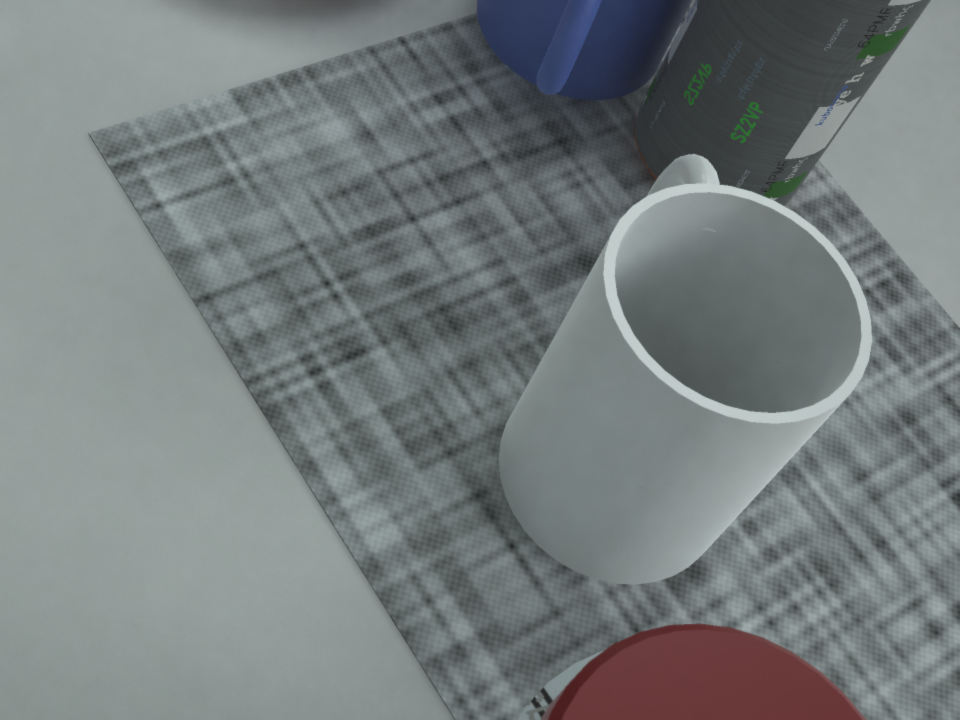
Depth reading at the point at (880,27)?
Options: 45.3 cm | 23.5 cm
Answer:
45.3 cm
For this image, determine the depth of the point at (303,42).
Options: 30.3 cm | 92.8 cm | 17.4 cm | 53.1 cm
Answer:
53.1 cm
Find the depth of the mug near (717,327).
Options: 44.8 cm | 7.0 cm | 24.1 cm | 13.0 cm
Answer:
44.8 cm
